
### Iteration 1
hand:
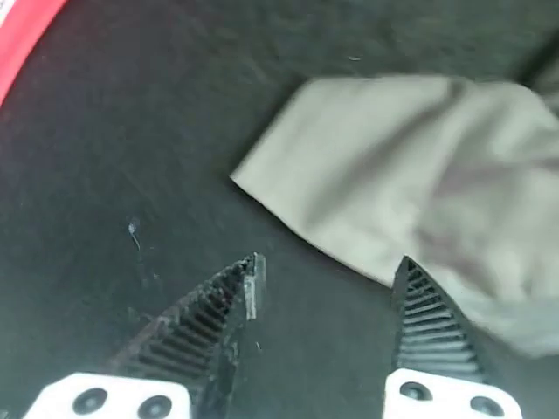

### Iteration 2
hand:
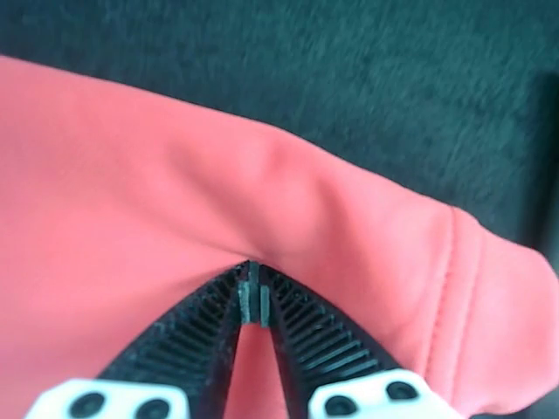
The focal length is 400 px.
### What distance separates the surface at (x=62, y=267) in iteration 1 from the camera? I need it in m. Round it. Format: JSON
{"answer_m": 0.24}

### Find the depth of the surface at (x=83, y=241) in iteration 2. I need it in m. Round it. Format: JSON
{"answer_m": 0.12}

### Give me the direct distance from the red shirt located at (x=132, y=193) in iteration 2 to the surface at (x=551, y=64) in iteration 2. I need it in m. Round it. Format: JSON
{"answer_m": 0.14}

